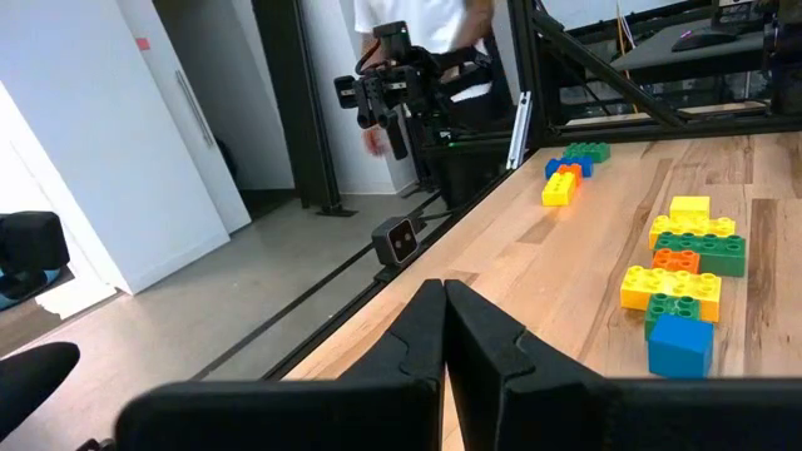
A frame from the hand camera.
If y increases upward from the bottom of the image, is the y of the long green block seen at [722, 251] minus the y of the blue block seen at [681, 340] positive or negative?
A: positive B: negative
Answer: A
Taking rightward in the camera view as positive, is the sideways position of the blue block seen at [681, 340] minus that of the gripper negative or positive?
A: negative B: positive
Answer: B
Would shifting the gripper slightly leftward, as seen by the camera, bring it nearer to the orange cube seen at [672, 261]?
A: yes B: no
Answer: B
